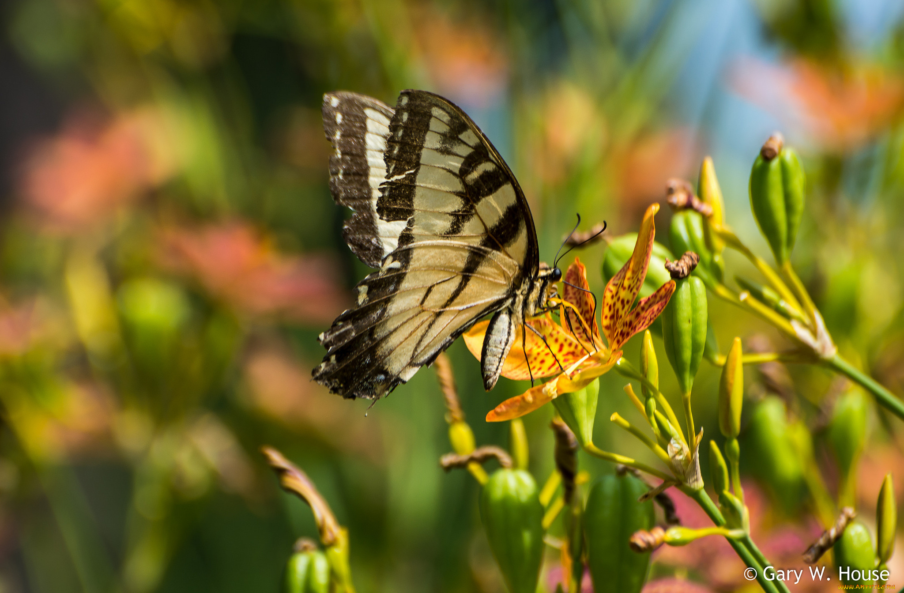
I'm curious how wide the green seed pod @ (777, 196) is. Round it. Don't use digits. one centimetre
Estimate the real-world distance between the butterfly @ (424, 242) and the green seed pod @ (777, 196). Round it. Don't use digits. seven centimetres
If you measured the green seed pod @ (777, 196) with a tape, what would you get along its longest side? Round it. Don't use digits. two centimetres
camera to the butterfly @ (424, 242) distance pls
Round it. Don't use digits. twenty-three centimetres
